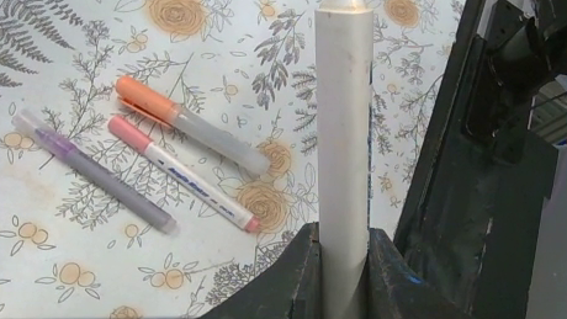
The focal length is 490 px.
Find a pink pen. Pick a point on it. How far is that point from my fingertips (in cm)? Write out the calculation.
Where the fingertips would meet: at (344, 236), depth ≈ 14.9 cm
Pink pen: at (239, 216), depth ≈ 34.1 cm
Ahead = object depth - fingertip depth = 34.1 - 14.9 = 19.2 cm
Right of the fingertips ≈ -7.6 cm
Down from the fingertips ≈ 0.9 cm
Distance = √(ahead² + right² + down²) = √(19.2² + (-7.6)² + 0.9²) = 20.7 cm
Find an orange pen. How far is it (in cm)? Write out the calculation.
Position in the image: (138, 96)
Edge pixels: (115, 84), (267, 168)
Apparent size = √((267 - 115)² + (168 - 84)²) = 174 px
Real size ≈ 11.7 cm
Distance from the camera = focal length · real size / apparent size = 490 · 11.7 / 174 = 32.9 cm
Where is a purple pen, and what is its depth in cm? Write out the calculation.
Position in the image: (28, 123)
Edge pixels: (16, 116), (174, 227)
Apparent size = √((174 - 16)² + (227 - 116)²) = 193 px
Real size ≈ 12.0 cm
Distance from the camera = focal length · real size / apparent size = 490 · 12.0 / 193 = 30.5 cm
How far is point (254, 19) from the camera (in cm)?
41.2
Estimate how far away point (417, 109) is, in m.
0.450
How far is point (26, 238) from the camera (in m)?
0.290
